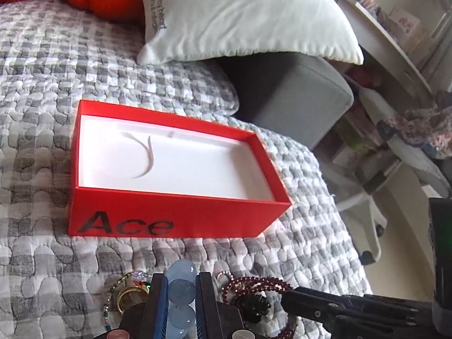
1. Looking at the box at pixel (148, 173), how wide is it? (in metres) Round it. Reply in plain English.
The estimated width of the box at pixel (148, 173) is 0.11 metres.
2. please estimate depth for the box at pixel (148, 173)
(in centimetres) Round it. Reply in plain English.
The box at pixel (148, 173) has a depth from the camera of 22 centimetres.
